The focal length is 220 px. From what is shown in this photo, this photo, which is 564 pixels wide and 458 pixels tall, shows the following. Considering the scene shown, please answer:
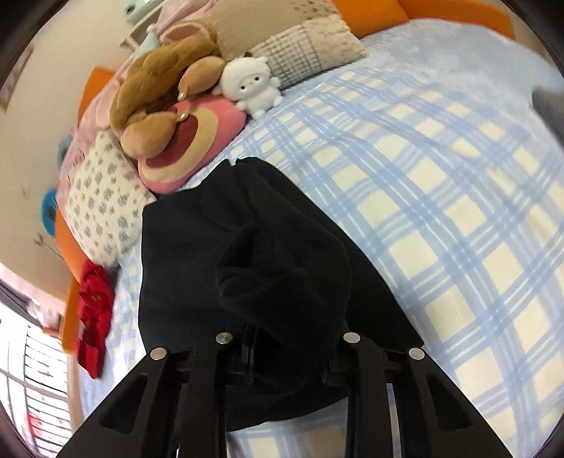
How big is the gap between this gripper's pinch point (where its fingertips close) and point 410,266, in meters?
0.090

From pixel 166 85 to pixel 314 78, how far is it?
37.1 cm

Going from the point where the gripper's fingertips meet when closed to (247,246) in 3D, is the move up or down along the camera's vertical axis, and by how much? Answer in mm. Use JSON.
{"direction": "up", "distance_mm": 31}

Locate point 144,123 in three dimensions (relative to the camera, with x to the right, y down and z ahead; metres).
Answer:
(-0.319, -0.274, 0.363)

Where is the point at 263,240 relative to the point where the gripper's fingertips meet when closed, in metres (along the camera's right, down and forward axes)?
(-0.017, -0.037, 0.058)

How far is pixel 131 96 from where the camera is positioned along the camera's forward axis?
319mm

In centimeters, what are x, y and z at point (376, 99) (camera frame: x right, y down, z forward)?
(13.5, -21.0, 24.7)

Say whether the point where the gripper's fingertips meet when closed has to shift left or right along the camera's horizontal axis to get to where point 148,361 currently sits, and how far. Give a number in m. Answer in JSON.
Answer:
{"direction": "left", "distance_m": 0.051}

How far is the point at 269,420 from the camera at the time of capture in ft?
0.433

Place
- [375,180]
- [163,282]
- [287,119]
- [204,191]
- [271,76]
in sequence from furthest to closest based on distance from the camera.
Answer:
[271,76] > [287,119] > [204,191] > [163,282] > [375,180]

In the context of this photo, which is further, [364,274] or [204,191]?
[204,191]

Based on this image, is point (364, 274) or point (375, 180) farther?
point (375, 180)

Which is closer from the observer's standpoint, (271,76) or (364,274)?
(364,274)

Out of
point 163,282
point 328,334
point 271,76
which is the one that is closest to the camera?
point 328,334

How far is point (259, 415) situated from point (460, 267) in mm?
184

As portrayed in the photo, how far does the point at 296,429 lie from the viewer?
0.394 ft

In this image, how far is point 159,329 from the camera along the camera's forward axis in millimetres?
200

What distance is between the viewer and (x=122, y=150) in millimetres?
502

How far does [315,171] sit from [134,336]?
18.55 inches

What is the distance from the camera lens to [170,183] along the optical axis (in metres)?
0.494

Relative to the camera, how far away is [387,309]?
0.127 metres

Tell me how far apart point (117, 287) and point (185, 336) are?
51.5 centimetres

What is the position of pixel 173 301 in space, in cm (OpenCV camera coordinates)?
(-12.1, 6.4, 21.2)

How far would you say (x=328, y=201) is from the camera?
0.201m

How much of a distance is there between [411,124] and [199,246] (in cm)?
27.6

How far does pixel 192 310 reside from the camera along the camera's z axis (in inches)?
7.71

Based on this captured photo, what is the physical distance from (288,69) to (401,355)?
59.3cm
